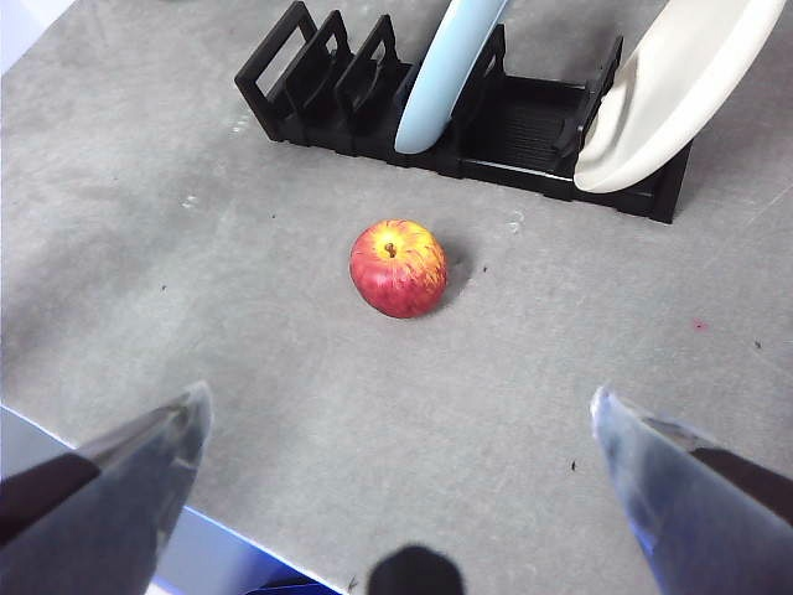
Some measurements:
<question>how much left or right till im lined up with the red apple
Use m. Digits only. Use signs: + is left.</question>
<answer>+0.005</answer>
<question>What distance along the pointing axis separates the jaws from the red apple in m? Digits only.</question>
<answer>0.265</answer>
